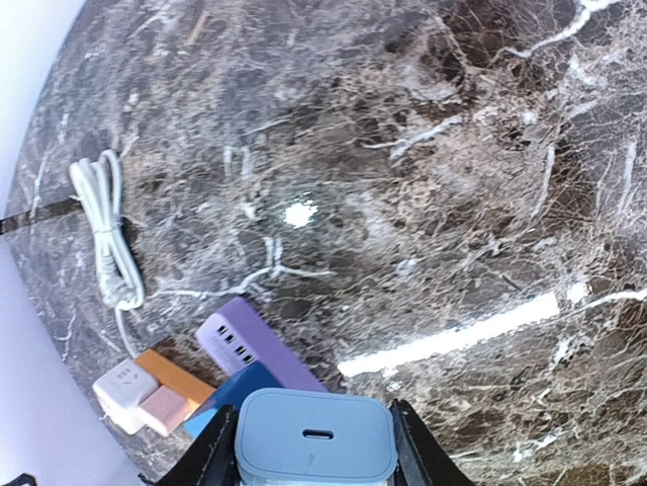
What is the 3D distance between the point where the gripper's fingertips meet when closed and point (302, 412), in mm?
11

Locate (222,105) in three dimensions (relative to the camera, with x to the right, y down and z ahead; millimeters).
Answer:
(-67, -101, 236)

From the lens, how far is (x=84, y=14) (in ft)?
0.908

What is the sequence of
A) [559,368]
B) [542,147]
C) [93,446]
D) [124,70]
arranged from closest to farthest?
[542,147], [559,368], [124,70], [93,446]

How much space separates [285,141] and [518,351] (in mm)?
211

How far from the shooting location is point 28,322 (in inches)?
23.81

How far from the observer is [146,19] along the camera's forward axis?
9.55 inches

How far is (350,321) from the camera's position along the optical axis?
0.806 ft

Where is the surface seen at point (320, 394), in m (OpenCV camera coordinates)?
(0.002, 0.042, 0.090)

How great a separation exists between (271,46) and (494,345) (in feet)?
0.819

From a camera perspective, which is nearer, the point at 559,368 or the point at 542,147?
the point at 542,147

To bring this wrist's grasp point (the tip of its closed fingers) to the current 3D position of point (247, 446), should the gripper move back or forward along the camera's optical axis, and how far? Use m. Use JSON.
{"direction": "back", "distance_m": 0.017}

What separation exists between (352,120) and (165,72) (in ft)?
0.562

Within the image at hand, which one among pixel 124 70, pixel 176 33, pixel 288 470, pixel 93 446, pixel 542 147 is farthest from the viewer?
pixel 93 446

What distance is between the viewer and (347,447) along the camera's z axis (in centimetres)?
7.9

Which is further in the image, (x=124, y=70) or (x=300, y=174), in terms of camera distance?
(x=124, y=70)

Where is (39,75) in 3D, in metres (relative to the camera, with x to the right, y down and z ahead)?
(-0.396, -0.242, 0.351)

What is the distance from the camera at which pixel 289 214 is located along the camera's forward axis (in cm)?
24.0

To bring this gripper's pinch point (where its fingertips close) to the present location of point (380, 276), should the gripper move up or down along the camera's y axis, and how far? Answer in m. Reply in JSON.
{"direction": "up", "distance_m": 0.030}

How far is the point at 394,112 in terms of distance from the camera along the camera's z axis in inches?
7.43

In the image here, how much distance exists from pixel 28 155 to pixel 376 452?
617mm

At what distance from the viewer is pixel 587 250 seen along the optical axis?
0.525 ft

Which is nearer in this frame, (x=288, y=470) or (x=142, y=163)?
(x=288, y=470)

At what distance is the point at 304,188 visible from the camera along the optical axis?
22.9 centimetres

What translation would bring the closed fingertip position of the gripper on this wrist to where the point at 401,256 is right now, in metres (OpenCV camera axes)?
(0.055, -0.044, 0.121)

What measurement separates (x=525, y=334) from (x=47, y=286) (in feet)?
2.364

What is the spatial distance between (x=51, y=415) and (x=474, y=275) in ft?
2.901
